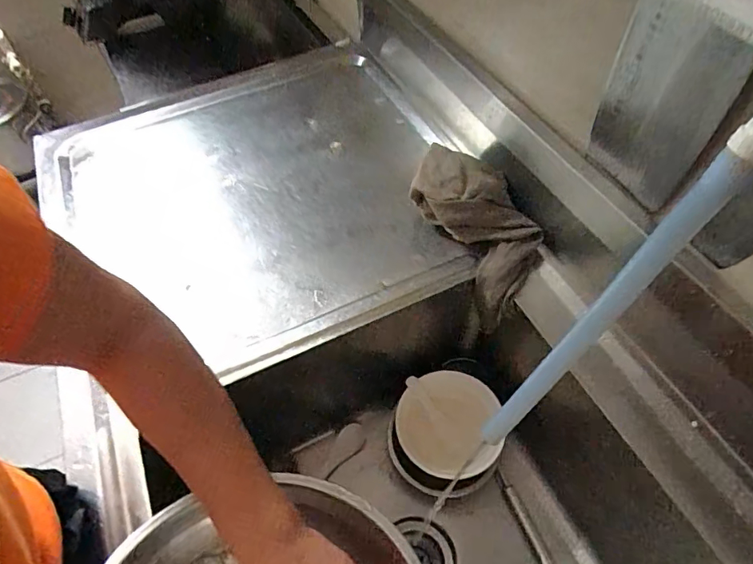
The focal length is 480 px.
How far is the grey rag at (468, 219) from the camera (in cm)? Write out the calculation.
Edges: (432, 143), (512, 299)
True size ≈ 22.6 cm
Size in pixels = √((512 − 432)² + (299 − 143)²) = 175 px
Depth = focal length × true size / size in pixels = 480 × 22.6 / 175 = 62.0 cm
